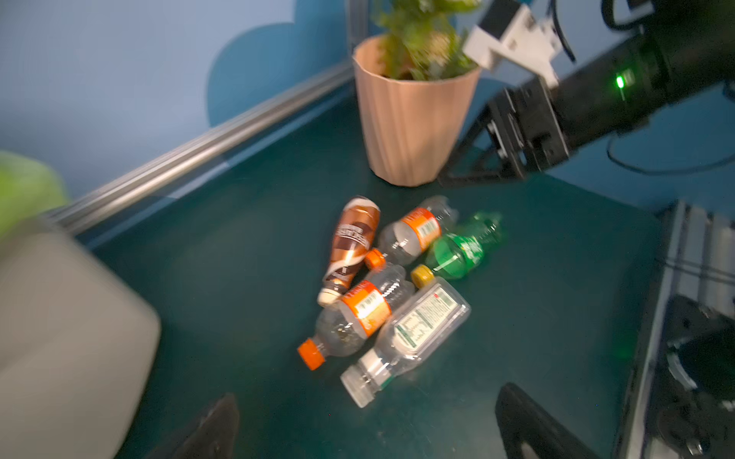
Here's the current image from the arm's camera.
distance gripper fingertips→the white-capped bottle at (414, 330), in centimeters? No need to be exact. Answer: 20 cm
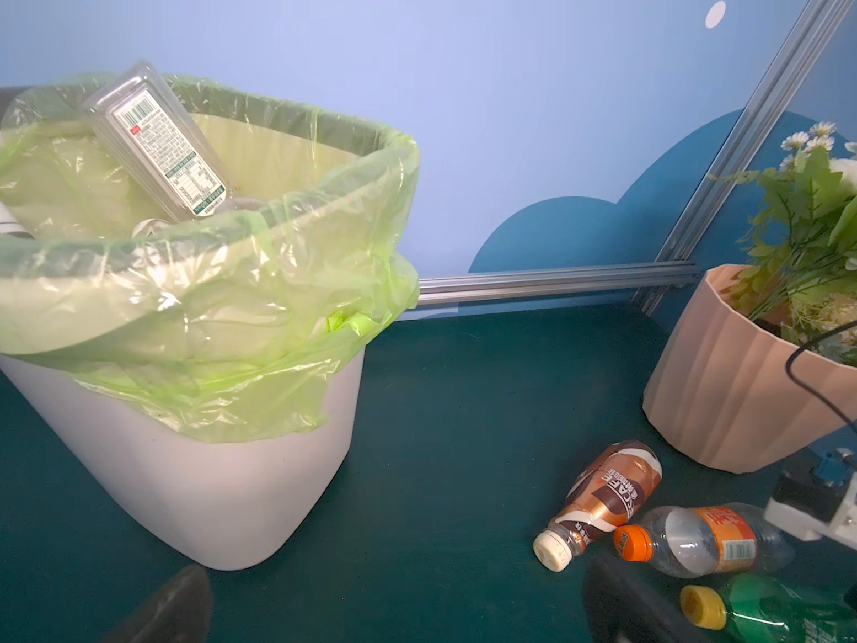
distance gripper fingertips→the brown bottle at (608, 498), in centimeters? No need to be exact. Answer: 35 cm
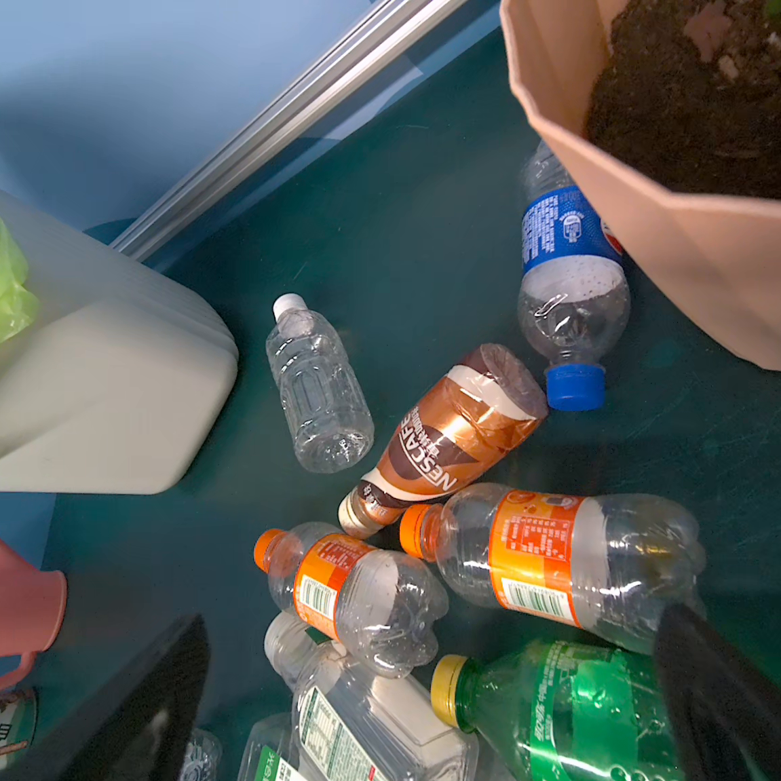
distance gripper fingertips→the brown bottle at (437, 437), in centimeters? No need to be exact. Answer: 17 cm
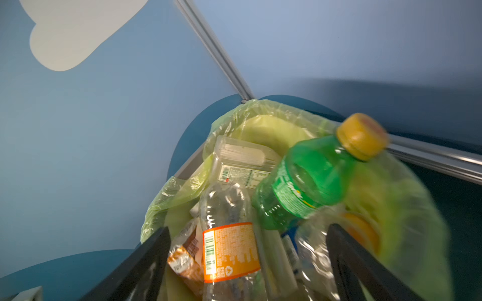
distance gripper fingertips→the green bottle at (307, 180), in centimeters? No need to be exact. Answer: 8 cm
